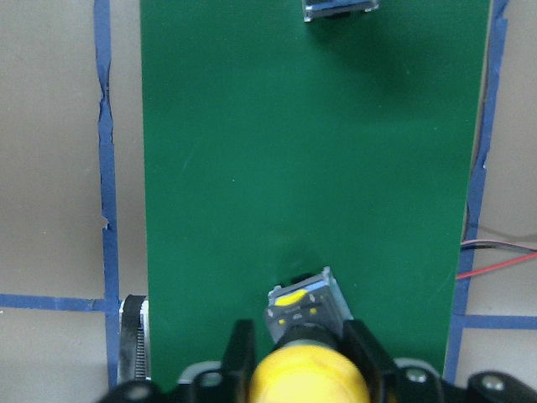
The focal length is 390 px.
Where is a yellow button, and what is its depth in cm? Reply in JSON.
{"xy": [310, 368], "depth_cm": 11.5}
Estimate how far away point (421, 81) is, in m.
0.169
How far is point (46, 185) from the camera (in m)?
0.254
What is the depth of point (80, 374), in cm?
27.9
